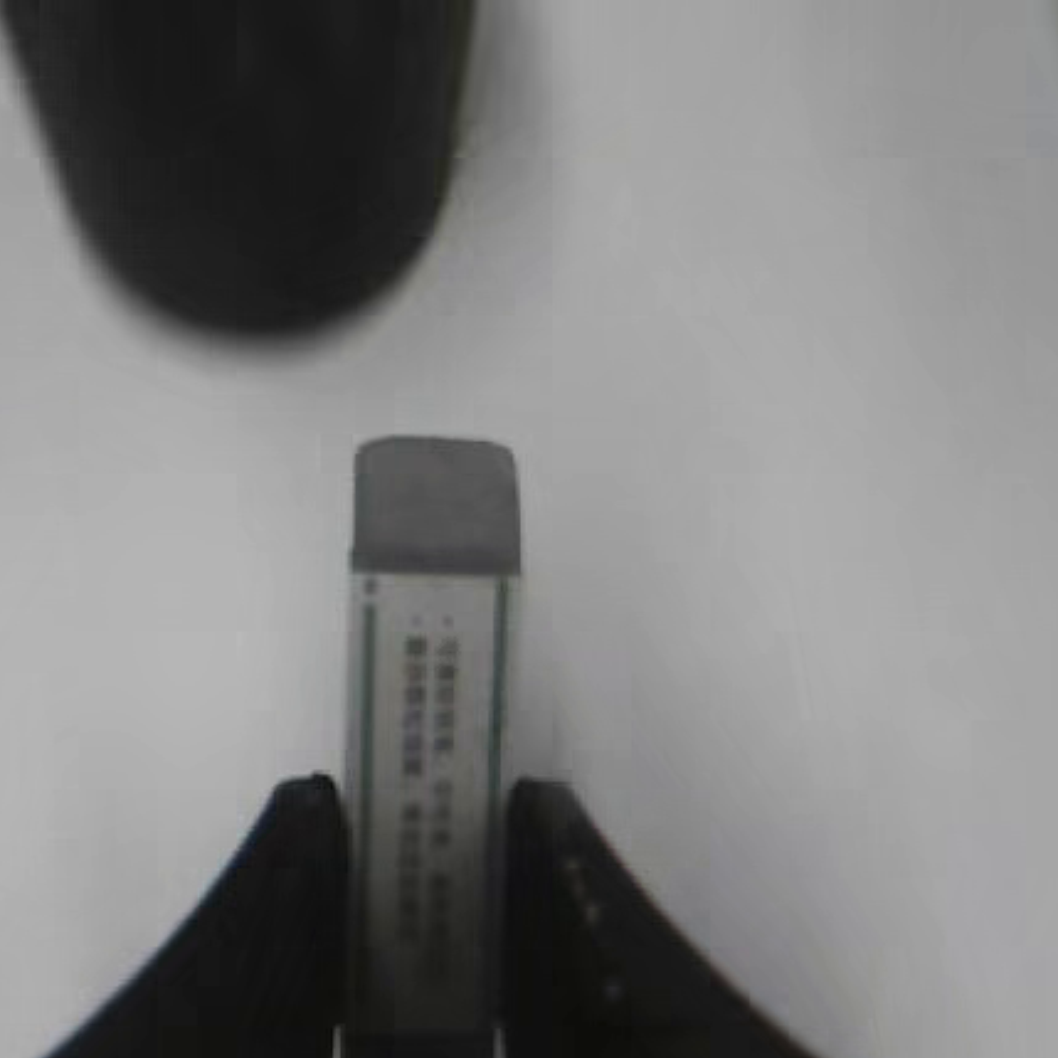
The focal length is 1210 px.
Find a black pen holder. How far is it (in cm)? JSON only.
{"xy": [235, 149], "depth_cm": 17.2}
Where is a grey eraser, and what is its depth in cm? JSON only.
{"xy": [437, 669], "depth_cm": 10.6}
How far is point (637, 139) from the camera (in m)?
0.23
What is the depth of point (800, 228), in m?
0.23
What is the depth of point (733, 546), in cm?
21.9
